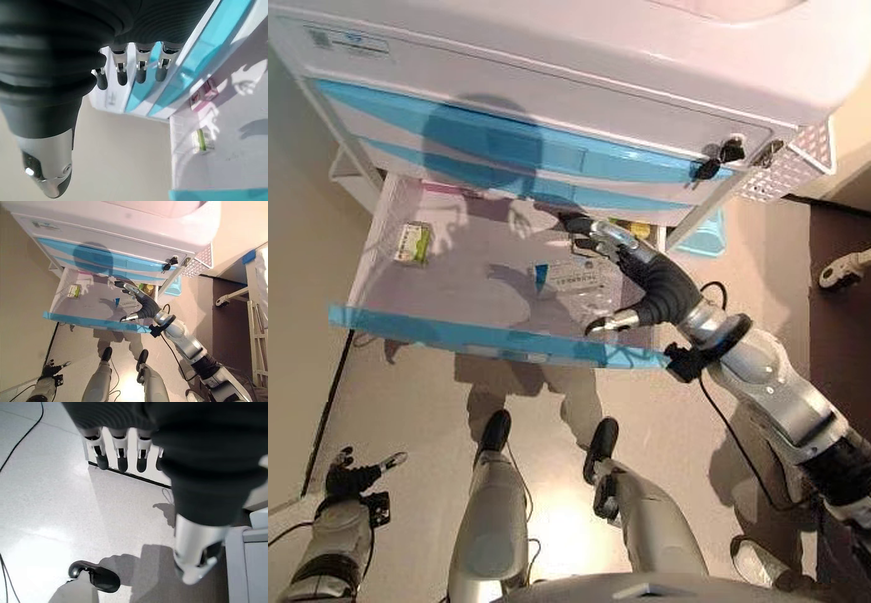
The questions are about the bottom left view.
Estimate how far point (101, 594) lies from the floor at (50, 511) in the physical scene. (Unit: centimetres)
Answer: 37.5cm.
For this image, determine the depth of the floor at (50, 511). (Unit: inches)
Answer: 20.6in.
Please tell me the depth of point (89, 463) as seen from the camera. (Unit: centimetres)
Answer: 61.9cm.
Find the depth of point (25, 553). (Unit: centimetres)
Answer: 46.3cm.
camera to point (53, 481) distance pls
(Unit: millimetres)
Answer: 568mm.
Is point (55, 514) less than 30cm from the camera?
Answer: No.
